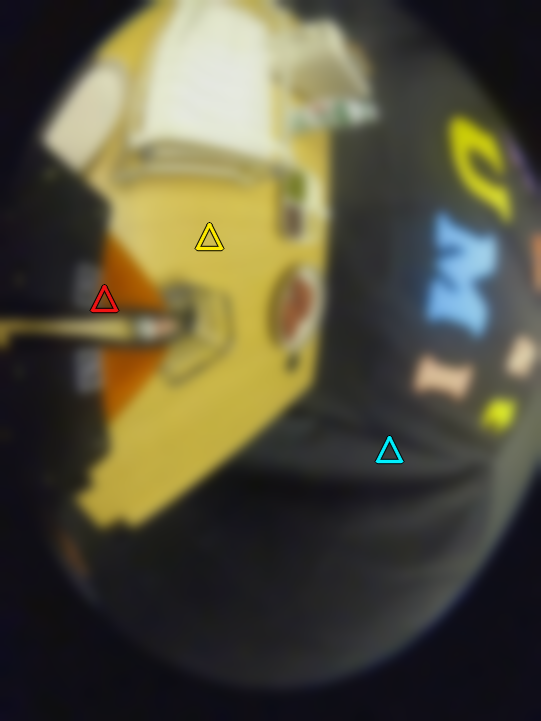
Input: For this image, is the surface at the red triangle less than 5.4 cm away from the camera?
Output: no
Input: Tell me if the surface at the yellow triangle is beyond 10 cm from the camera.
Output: yes
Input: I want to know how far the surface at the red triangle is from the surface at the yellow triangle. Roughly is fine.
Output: 28 cm
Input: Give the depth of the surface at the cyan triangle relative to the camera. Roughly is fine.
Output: 89 cm
